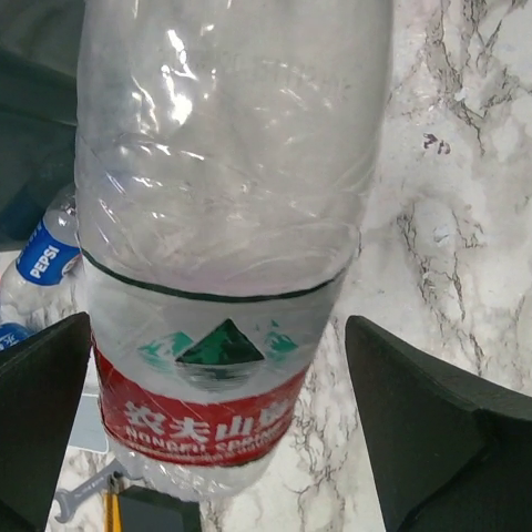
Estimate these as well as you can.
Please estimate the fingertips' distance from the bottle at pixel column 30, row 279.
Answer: 42.7 cm
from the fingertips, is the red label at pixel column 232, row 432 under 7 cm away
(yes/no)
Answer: yes
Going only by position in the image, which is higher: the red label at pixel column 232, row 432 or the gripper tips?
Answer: the gripper tips
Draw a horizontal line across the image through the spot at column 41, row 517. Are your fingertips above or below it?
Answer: above
